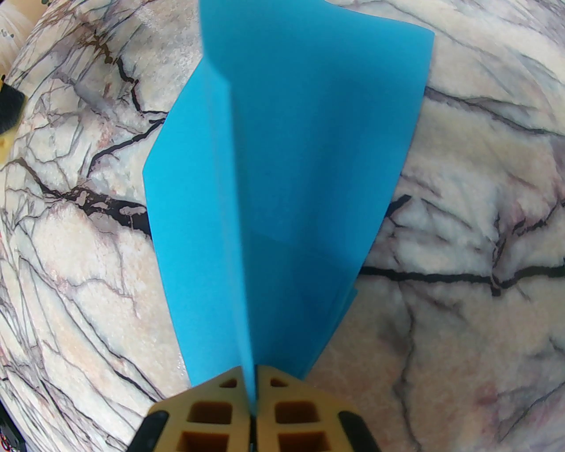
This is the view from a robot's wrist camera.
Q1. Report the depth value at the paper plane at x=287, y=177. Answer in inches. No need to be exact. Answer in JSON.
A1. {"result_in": 4}

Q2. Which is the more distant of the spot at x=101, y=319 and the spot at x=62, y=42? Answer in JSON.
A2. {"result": "spot at x=62, y=42"}

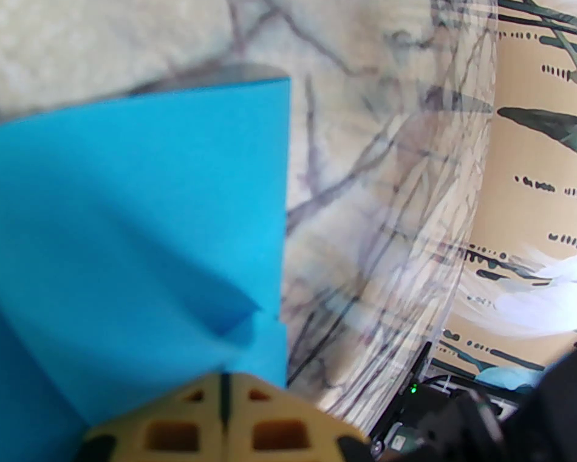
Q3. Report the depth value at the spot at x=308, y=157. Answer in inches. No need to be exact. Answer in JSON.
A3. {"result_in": 4}

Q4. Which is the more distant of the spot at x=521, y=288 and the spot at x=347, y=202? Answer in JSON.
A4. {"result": "spot at x=521, y=288"}

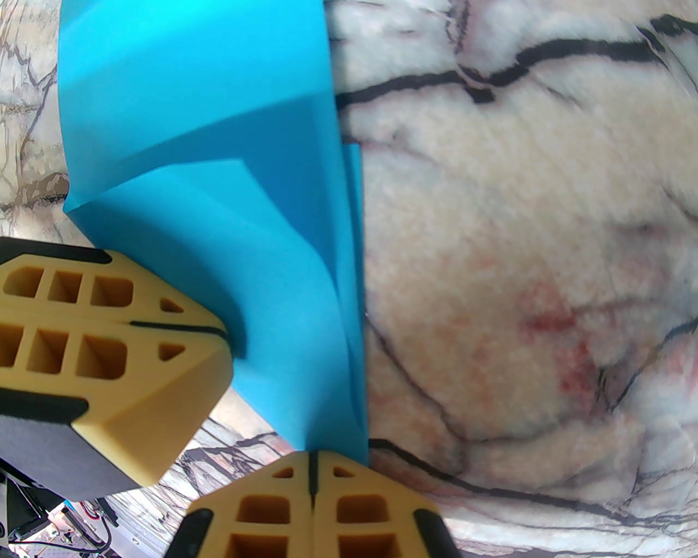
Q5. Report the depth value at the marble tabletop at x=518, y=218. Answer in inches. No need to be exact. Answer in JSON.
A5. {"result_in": 2}

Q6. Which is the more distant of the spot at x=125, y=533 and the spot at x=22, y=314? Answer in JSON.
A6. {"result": "spot at x=125, y=533"}

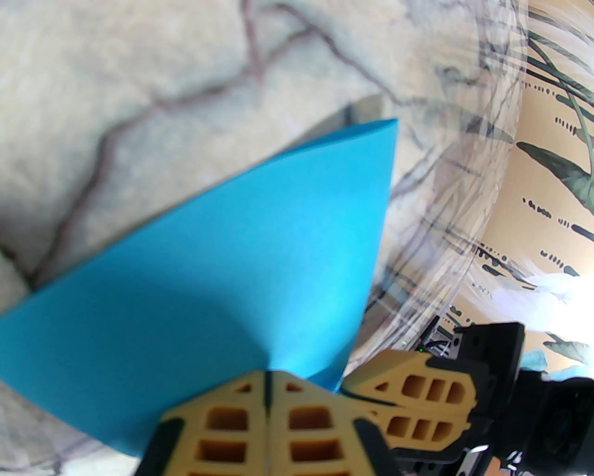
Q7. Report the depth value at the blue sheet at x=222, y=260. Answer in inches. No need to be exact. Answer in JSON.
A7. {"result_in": 2}

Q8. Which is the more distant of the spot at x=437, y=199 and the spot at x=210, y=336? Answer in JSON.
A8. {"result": "spot at x=437, y=199"}

